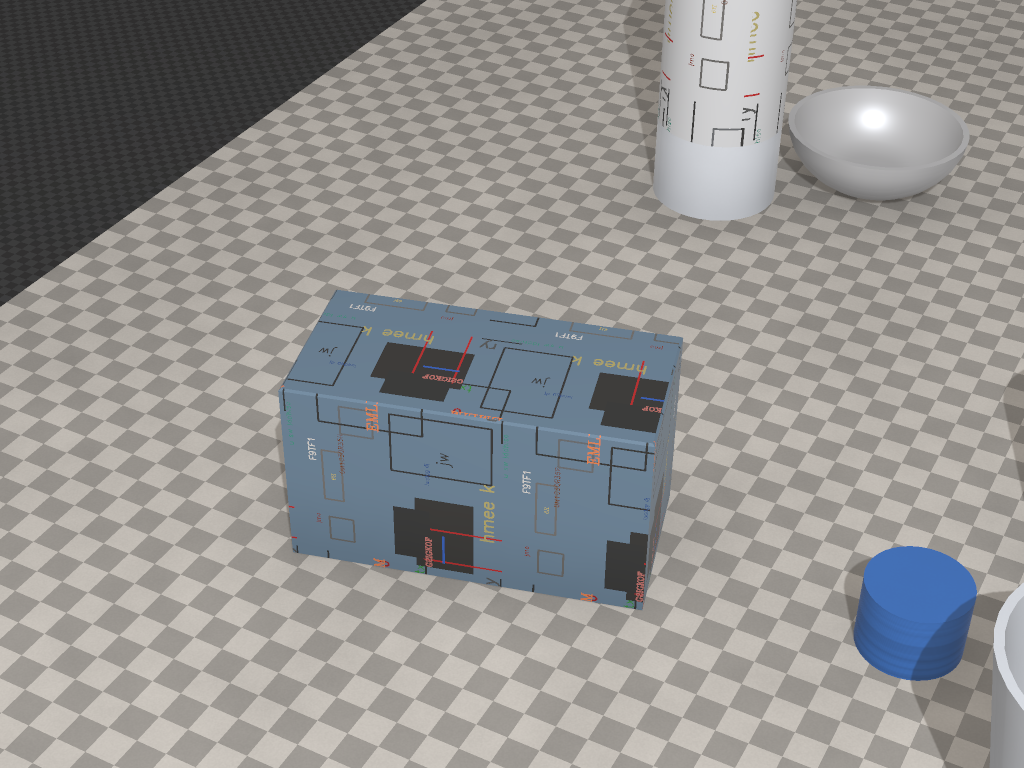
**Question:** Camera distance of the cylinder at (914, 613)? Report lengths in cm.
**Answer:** 56.2 cm

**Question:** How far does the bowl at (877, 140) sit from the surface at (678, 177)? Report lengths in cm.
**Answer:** 12.4 cm

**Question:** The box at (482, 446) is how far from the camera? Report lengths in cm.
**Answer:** 57.2 cm

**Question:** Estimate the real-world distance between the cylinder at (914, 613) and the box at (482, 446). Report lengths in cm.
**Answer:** 15.4 cm

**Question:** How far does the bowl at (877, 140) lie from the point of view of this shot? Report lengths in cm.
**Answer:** 86.7 cm

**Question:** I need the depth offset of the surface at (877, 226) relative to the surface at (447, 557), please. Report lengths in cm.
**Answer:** 20.7 cm

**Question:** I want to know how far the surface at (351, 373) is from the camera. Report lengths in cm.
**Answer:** 58.5 cm

